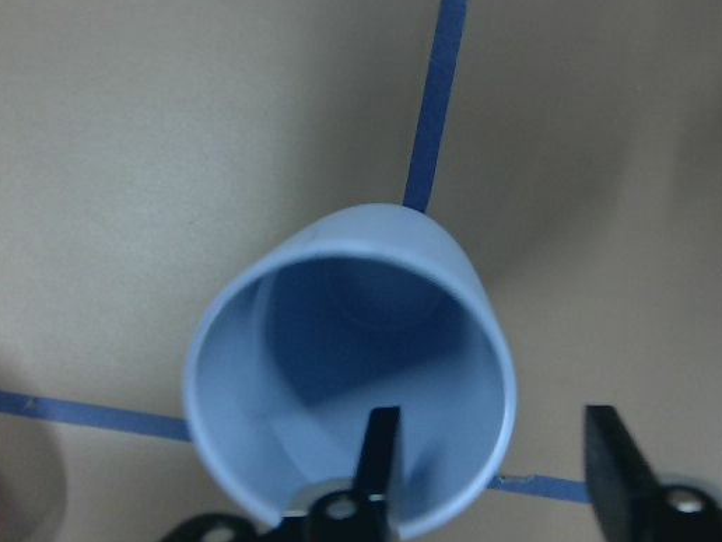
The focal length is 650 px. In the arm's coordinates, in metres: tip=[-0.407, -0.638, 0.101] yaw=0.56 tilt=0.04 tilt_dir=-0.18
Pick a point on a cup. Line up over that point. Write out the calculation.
Cup: pixel (347, 378)
Going straight down, the gripper lands at: (492, 444)
Error right in the picture ≈ -0.043 m
Error up in the picture ≈ -0.007 m, after correcting for the viewing angle (in raw pixels, the point is above the landing spot)
Picture right, in the arm's axes = (cos(yaw), sin(yaw)) = (cos(0.56), sin(0.56)) = (0.847, 0.531)
Picture up, in the arm's axes = (-sin(yaw), cos(yaw)) = (-0.531, 0.847)
Move = error right * picture right + error up * picture up = -0.043 * (0.847, 0.531) + (-0.007) * (-0.531, 0.847) = (-0.033, -0.029) m
New position = tip + move = (-0.407, -0.638) + (-0.033, -0.029) = (-0.440, -0.667) m
Length of the move = sqrt((-0.033)^2 + (-0.029)^2) = 0.044 m
Lined up to begin with (within 0.02 m)? 0.044 >= 0.02, so no
